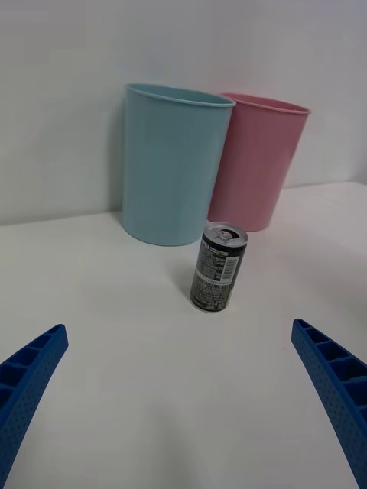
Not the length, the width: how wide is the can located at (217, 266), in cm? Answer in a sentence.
From the image, the width of the can located at (217, 266) is estimated at 5.0 centimeters.

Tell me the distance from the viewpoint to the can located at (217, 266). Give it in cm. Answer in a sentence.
The z-distance from the camera to the can located at (217, 266) is 34.2 centimeters.

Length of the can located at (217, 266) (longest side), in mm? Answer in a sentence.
The longest visible dimension of the can located at (217, 266) is 112 millimeters.

